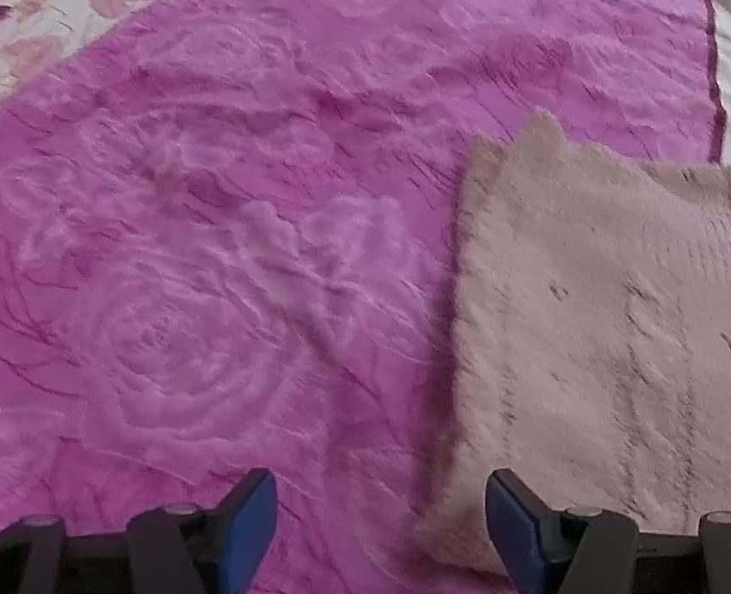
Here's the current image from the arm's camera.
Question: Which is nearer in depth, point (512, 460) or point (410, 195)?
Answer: point (512, 460)

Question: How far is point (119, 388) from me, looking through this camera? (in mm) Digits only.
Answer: 228

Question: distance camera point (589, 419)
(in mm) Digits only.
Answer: 214

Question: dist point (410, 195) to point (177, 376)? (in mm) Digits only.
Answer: 139

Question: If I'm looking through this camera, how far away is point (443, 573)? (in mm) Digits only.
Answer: 187

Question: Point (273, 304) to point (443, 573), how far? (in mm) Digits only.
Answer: 123

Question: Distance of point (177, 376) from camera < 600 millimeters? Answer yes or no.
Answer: Yes.

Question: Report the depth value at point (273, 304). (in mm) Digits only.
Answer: 253

